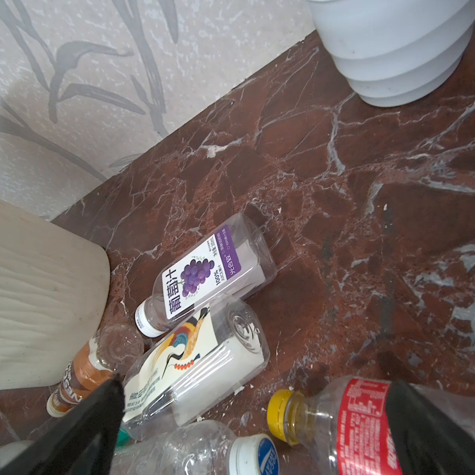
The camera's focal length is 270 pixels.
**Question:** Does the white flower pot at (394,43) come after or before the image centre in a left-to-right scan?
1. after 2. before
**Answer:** 1

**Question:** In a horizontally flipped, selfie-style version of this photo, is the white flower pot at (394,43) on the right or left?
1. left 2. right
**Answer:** 1

